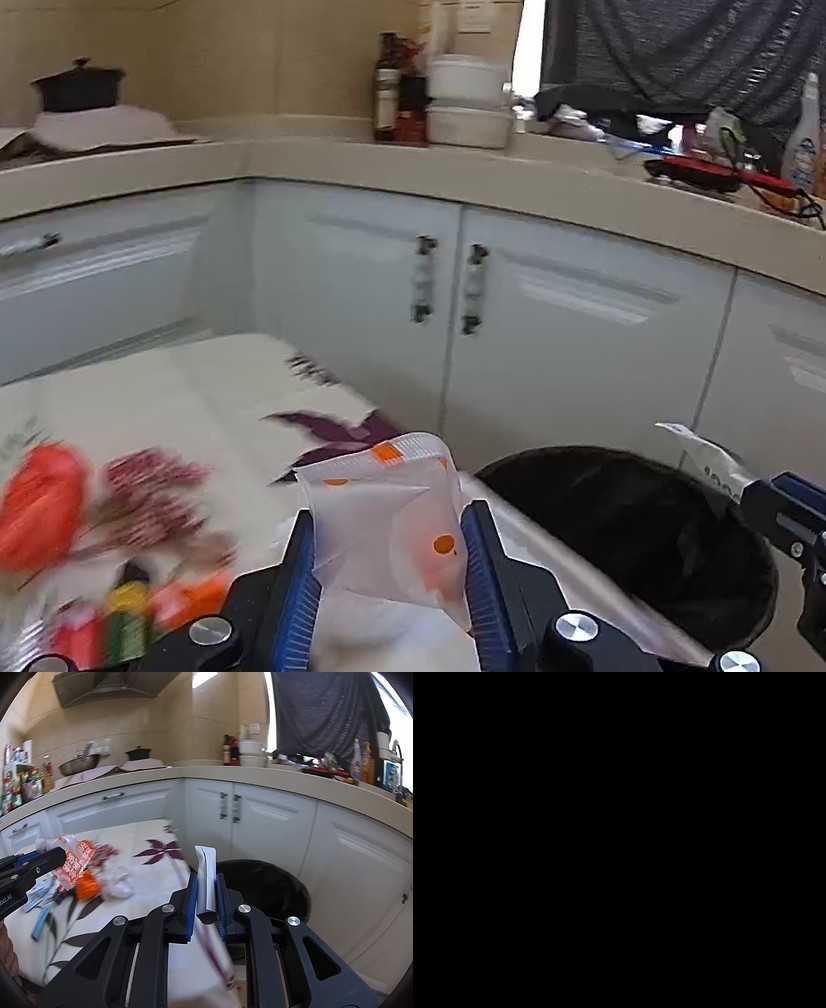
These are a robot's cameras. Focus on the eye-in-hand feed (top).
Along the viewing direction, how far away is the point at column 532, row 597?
3.4 in
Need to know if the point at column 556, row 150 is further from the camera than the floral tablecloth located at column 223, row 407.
Yep
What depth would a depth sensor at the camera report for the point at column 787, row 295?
19.0 in
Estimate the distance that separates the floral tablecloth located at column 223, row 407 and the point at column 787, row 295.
21.8 in
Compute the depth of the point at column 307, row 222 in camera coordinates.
32.9 in
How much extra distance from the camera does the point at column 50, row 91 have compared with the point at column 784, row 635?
9.2 in
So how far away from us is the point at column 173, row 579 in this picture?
9.1 in
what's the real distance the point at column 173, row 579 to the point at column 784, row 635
29.4 in
